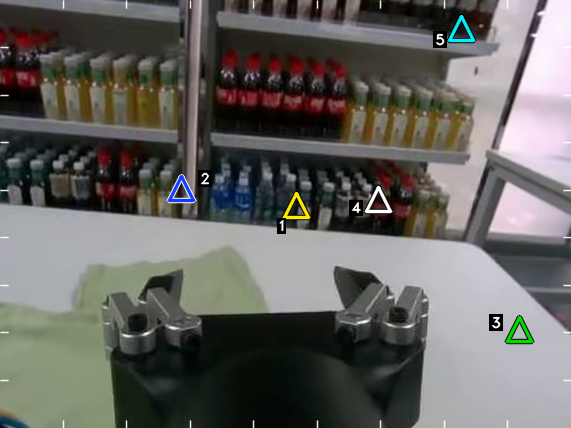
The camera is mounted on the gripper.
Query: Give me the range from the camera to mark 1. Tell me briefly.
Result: Close to 1.420 m.
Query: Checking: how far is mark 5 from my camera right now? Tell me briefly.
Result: 1.284 m, roughly.
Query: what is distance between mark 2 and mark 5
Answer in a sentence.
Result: My estimate is 1.052 m.
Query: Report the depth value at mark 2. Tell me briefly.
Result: Around 1.366 m.
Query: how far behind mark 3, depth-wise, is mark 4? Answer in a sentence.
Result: I'd say 1.009 m.
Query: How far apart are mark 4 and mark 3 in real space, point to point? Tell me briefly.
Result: About 1.027 m, straight-line.
